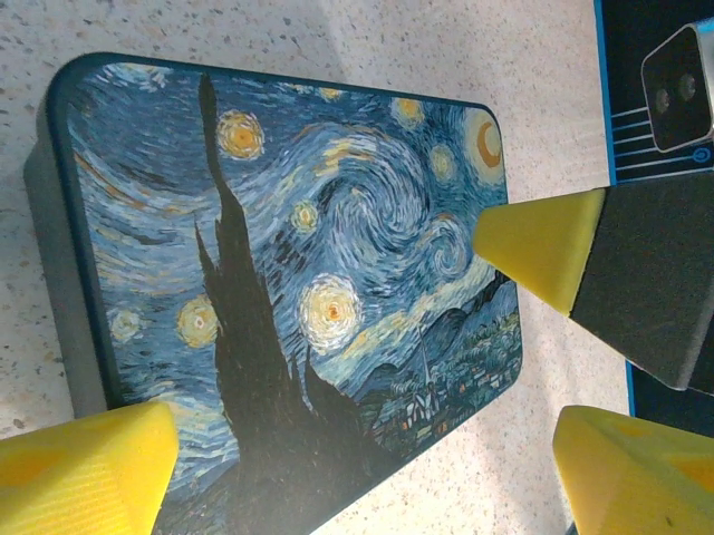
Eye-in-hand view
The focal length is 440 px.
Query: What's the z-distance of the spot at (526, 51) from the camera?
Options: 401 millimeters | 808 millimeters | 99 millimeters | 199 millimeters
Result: 401 millimeters
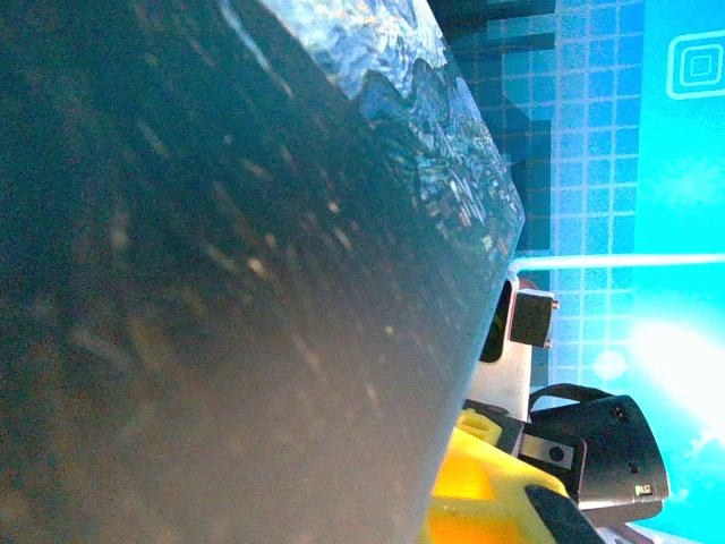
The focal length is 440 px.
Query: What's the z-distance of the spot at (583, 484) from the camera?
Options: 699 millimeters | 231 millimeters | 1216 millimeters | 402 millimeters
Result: 231 millimeters
